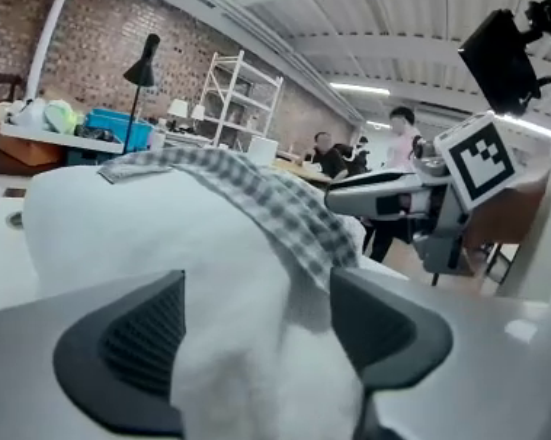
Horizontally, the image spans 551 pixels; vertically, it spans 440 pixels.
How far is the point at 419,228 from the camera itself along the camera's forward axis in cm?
21.7

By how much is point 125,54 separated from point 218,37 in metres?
1.44

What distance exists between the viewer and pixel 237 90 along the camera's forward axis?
319.9 centimetres

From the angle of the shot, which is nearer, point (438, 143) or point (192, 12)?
point (438, 143)

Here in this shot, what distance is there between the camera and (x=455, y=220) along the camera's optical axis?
178 mm

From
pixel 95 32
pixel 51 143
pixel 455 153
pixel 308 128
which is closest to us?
pixel 455 153

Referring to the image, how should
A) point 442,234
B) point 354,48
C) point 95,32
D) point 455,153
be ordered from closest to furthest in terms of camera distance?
point 455,153 < point 442,234 < point 95,32 < point 354,48

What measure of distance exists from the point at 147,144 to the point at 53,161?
58.6cm

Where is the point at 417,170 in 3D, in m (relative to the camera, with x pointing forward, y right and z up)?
(0.212, 0.153, 0.046)

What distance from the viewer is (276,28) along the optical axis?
115.48 inches

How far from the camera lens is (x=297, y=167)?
95.67 inches

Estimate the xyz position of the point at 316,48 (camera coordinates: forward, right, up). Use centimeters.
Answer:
(303.4, 77.6, 289.7)

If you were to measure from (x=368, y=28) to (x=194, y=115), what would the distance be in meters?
2.84

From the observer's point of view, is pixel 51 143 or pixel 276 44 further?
pixel 276 44

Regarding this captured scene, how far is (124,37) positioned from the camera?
1.62 meters

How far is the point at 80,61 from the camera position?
144.4 centimetres

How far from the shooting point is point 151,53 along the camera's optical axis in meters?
0.54

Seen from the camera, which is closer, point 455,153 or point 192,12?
point 455,153

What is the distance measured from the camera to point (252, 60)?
310.2 centimetres

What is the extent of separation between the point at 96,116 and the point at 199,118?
1.83 metres

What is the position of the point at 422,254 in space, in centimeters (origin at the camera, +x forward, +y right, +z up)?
(21.9, 15.4, -4.3)

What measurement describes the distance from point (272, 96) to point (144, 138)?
342.5 centimetres

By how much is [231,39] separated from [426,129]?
5.24 m
